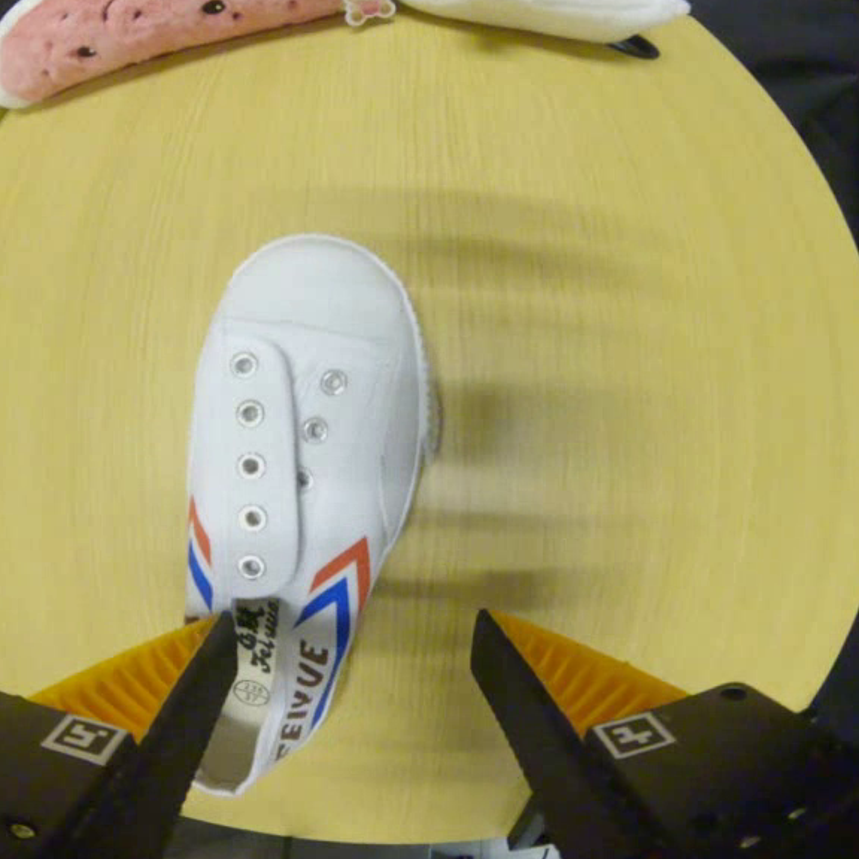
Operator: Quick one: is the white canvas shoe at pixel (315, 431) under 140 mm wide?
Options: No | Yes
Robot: Yes
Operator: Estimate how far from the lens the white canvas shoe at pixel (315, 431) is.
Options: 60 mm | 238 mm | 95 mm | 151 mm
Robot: 151 mm
